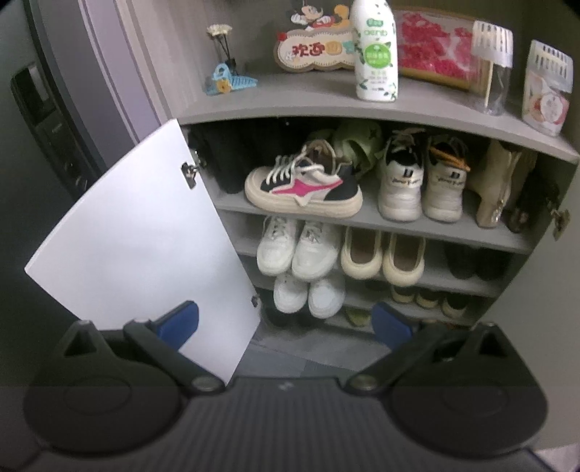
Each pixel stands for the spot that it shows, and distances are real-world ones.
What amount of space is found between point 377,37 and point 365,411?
0.387 m

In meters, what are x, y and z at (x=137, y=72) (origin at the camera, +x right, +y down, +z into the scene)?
(-0.277, -0.305, 0.359)

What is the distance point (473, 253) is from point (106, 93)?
0.804 m

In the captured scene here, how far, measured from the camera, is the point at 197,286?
619 millimetres

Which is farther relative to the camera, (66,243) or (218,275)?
(218,275)

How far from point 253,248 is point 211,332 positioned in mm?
263

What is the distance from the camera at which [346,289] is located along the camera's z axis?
815 millimetres

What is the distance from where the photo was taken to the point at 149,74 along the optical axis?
0.380 metres

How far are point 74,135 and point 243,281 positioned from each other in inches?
24.50

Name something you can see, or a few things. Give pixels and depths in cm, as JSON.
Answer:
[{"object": "pink star", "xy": [303, 187], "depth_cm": 49.7}, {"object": "shoe cabinet", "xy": [363, 109], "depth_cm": 34.0}, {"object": "cartoon welcome sign", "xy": [315, 44], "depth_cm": 46.9}, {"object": "small flower ornament", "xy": [227, 73], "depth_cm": 46.0}, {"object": "white bottle", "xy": [375, 55], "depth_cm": 29.0}]

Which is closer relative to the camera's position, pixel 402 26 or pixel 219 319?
pixel 402 26

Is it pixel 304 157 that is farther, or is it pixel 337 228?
pixel 337 228

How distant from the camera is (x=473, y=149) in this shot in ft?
1.467

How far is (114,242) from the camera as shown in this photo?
15.21 inches

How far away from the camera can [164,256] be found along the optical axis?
19.81 inches

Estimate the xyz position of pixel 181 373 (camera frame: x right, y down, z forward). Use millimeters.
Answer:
(-30, 36, 64)

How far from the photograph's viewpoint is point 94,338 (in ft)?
0.225

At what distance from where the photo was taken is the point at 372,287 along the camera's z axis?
792 mm
